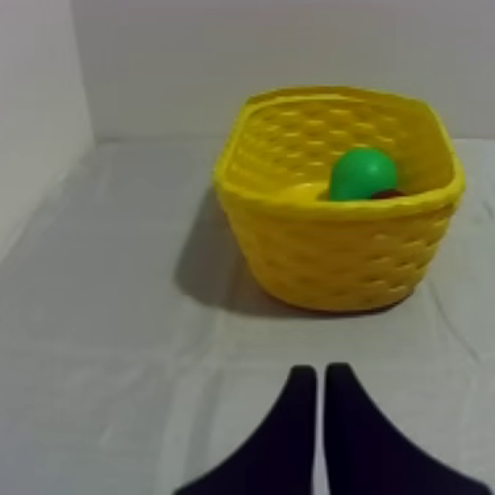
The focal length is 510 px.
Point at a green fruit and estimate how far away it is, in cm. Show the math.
Location: (365, 169)
Edge pixels: (332, 175), (396, 175)
Size in pixels = 396 − 332 = 64 px
True size ≈ 6.2 cm
Distance from the camera = focal length × true size ÷ size in pixels = 510 × 6.2 ÷ 64 = 49.4 cm
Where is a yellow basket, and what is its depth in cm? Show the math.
Location: (340, 253)
Edge pixels: (220, 199), (457, 199)
Size in pixels = 457 − 220 = 237 px
True size ≈ 16.7 cm
Distance from the camera = focal length × true size ÷ size in pixels = 510 × 16.7 ÷ 237 = 35.9 cm
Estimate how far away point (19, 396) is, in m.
0.335
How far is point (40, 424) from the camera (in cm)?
31.6
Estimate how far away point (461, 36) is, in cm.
59.7
